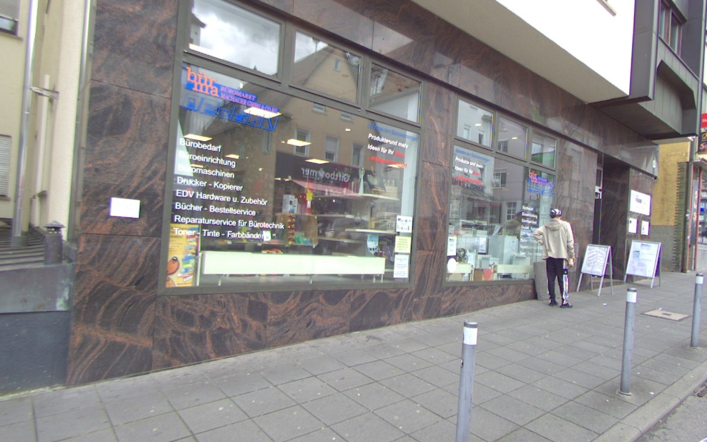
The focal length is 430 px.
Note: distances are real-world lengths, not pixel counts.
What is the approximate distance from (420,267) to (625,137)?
7.50 m

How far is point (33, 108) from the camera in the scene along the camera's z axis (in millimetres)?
5814

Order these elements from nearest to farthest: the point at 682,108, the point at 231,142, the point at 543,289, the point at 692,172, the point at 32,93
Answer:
1. the point at 32,93
2. the point at 231,142
3. the point at 543,289
4. the point at 682,108
5. the point at 692,172

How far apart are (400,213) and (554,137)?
15.3 ft

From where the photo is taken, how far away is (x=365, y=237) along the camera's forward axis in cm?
654

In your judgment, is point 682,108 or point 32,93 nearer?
point 32,93

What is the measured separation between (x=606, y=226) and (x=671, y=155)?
5.43 metres

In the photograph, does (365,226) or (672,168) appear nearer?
(365,226)

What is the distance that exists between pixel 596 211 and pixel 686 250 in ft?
16.8

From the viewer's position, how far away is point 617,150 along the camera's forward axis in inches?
393

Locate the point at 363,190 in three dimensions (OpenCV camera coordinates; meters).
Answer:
(0.18, -0.47, 6.89)

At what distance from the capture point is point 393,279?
6.17 metres

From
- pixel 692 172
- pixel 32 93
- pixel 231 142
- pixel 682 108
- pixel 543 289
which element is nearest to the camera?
pixel 32 93

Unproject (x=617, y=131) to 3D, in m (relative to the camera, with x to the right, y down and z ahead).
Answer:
(6.15, -2.00, 9.89)

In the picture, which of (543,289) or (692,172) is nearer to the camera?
(543,289)

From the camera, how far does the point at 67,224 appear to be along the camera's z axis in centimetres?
375

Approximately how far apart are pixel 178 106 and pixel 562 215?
6627mm

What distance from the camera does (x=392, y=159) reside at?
5651 mm

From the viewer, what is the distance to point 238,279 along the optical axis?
486cm

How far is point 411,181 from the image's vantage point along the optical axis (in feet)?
20.2

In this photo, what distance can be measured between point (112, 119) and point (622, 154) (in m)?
10.6

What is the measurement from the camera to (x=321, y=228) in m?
7.27

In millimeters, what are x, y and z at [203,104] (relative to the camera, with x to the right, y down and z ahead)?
(-1385, -1036, 4072)
